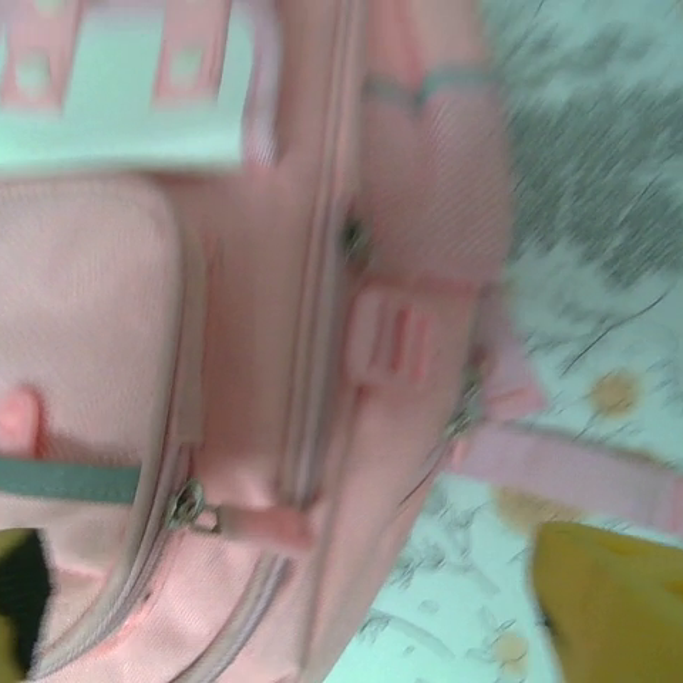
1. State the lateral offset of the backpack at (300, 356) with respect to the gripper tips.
Right: 0.6 cm
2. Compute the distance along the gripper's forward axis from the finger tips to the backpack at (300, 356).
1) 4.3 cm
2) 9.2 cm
2) 9.2 cm
